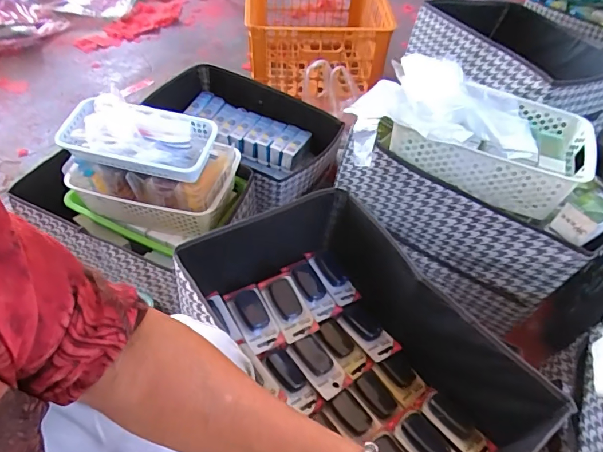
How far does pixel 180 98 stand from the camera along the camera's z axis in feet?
3.949

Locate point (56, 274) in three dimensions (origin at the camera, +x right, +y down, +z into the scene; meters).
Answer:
(-0.146, 0.029, 0.253)

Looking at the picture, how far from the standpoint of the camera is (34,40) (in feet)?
4.769

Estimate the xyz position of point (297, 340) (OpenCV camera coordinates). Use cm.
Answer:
(-0.6, 17.4, 65.5)

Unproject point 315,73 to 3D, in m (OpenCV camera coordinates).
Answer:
(0.042, -0.446, 1.264)

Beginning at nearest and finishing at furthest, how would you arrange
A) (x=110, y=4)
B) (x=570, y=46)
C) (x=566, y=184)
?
(x=566, y=184)
(x=570, y=46)
(x=110, y=4)

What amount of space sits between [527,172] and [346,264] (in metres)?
0.306

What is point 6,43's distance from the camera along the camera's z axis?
4.680ft

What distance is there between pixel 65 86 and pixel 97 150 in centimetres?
82.0

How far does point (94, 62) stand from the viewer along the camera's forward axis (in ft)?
4.744

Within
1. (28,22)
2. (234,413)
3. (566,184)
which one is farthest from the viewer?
(28,22)

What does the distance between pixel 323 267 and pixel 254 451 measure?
464mm

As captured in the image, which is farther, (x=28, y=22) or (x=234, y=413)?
(x=28, y=22)

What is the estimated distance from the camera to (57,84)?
1.364 meters

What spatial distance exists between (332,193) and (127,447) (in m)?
0.446

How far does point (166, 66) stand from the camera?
1383 millimetres

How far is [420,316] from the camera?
61.7cm

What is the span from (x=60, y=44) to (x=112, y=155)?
3.439 feet

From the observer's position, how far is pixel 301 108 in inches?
42.03

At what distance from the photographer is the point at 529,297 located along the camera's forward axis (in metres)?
0.727

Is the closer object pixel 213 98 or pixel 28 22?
pixel 213 98

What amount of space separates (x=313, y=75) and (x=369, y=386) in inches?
36.27

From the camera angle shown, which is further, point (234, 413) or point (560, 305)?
point (560, 305)
